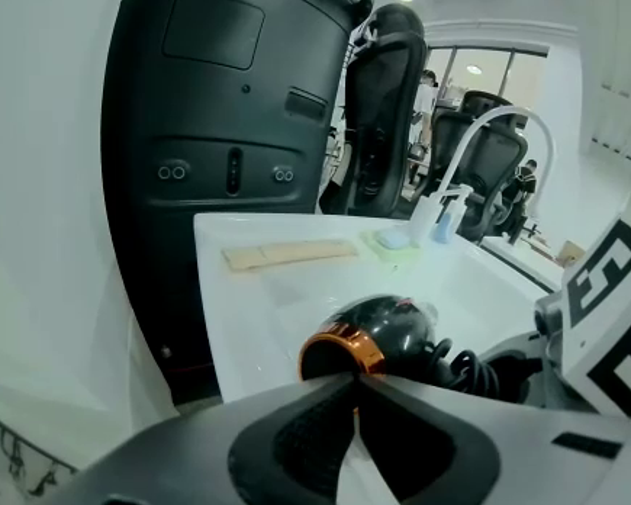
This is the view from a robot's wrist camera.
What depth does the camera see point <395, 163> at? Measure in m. 0.642 m
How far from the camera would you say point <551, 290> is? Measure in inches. 22.2 in
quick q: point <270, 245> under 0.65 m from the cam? Yes
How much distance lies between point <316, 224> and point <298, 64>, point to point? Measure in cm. 33.7 cm
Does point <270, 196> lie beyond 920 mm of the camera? No
